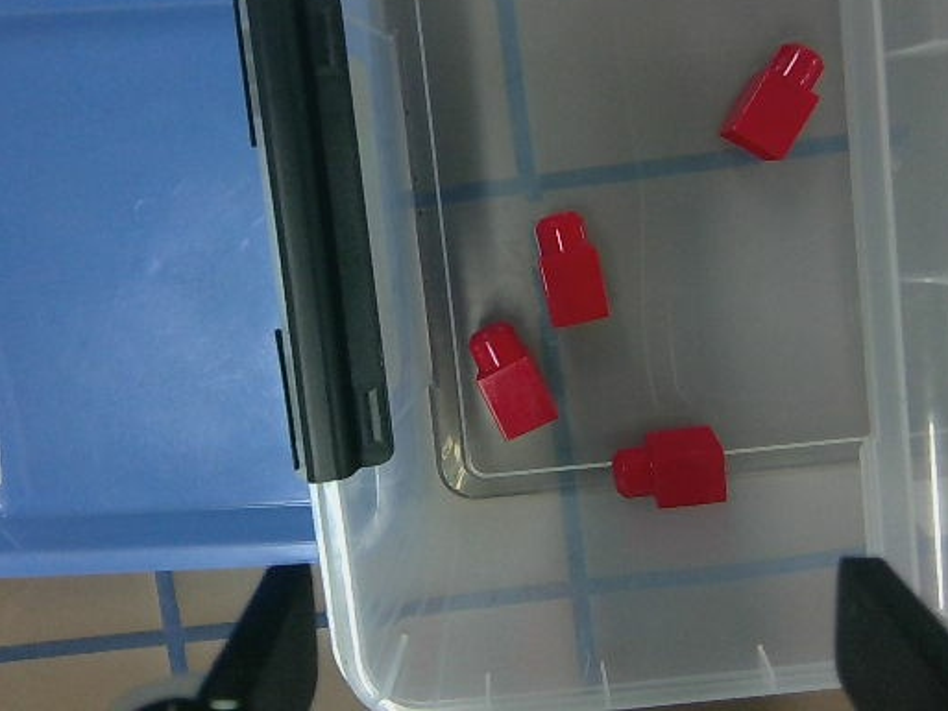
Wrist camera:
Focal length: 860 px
The width of the red block at pixel (771, 111) is 0.034 m.
At full length, the red block at pixel (771, 111) measures close to 0.059 m.
The camera's distance to the red block at pixel (771, 111) comes out to 0.428 m.
